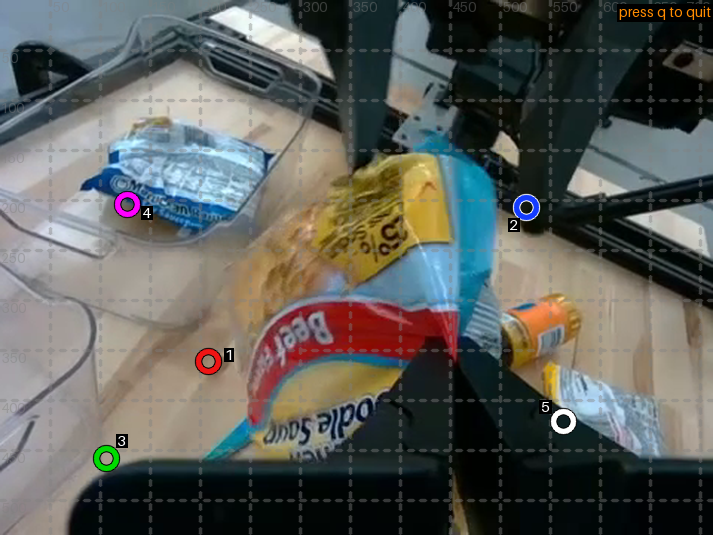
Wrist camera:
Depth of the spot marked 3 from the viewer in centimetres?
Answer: 29.9 cm
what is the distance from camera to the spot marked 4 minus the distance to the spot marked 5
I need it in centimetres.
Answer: 36.9 cm
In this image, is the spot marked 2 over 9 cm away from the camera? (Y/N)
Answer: Y
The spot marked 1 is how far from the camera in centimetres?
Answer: 35.4 cm
